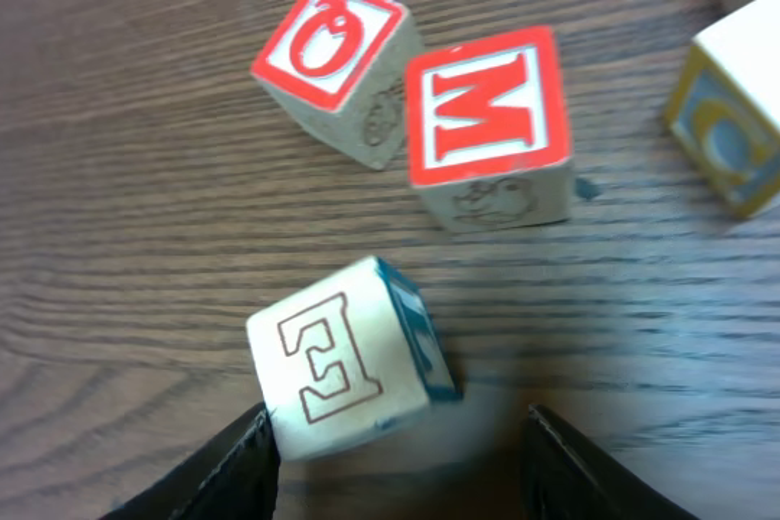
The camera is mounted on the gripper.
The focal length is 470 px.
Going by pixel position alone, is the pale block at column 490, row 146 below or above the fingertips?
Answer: above
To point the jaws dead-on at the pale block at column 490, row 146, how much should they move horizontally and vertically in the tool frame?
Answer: right by 1.8cm, then up by 5.4cm
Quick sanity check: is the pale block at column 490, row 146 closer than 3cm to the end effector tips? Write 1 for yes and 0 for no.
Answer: 0
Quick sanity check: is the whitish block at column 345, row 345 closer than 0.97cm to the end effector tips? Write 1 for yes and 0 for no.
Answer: 0
